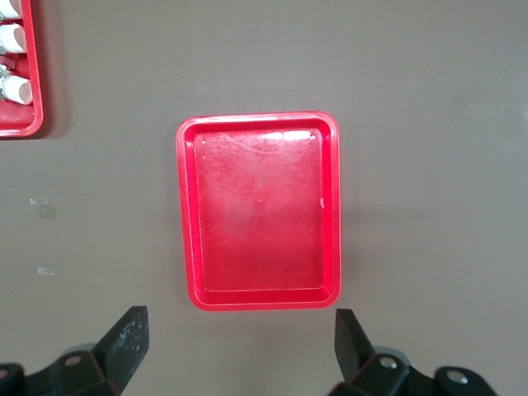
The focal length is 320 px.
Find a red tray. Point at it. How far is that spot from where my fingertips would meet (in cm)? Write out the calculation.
Where the fingertips would meet: at (245, 315), depth ~ 16.4 cm
Red tray: at (260, 214), depth ~ 56.5 cm
Forward = object depth - fingertip depth = 56.5 - 16.4 = 40.1 cm
Right of the fingertips ~ 0.1 cm
Down from the fingertips ~ -3.2 cm
Total distance = sqrt(forward**2 + right**2 + down**2) = sqrt(40.1**2 + 0.1**2 + (-3.2)**2) = 40.2 cm
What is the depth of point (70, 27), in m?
0.535
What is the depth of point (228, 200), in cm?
56.4
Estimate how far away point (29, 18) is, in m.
0.510
